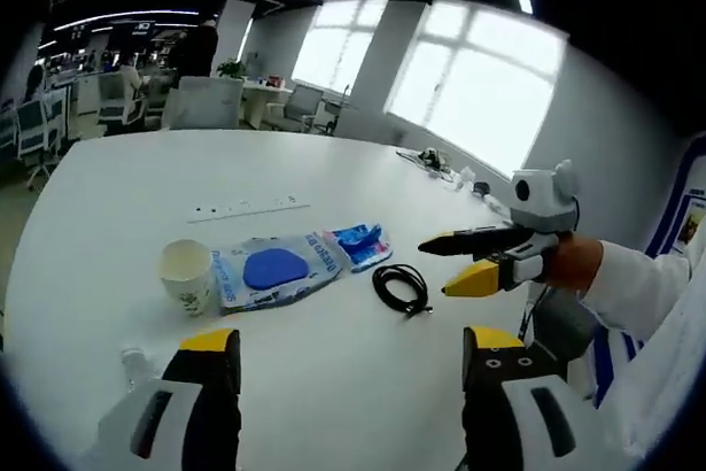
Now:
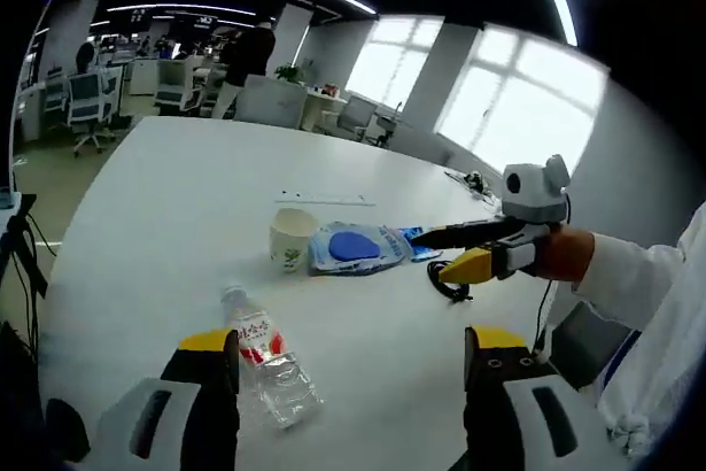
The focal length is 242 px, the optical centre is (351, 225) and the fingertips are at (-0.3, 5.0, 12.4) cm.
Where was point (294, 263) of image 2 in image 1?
[197, 306]
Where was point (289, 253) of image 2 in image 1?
[185, 297]
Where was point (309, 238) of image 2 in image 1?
[203, 276]
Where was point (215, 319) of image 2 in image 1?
[115, 386]
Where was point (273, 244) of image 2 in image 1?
[167, 288]
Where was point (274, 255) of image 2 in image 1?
[173, 300]
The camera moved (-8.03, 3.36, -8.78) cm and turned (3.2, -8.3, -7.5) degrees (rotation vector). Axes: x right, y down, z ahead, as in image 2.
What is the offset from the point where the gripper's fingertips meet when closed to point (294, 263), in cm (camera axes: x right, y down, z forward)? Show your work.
Match in image 1: (197, 306)
Lens distortion: too large to triangulate
Estimated depth ≈ 34.9 cm
Right of the camera ≈ -8.5 cm
Down from the camera ≈ 5.6 cm
Offset = (right, down, depth) − fingertips = (-8.5, 5.6, 34.9) − (-0.3, 5.0, 12.4) = (-8.2, 0.6, 22.5) cm
Between the fingers? no
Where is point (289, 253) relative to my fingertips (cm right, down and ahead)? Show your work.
Match in image 1: (185, 297)
Lens distortion: too large to triangulate
Estimated depth ≈ 33.1 cm
Right of the camera ≈ -8.7 cm
Down from the camera ≈ 3.9 cm
Offset = (right, down, depth) − fingertips = (-8.7, 3.9, 33.1) − (-0.3, 5.0, 12.4) = (-8.4, -1.1, 20.7) cm
Between the fingers? no
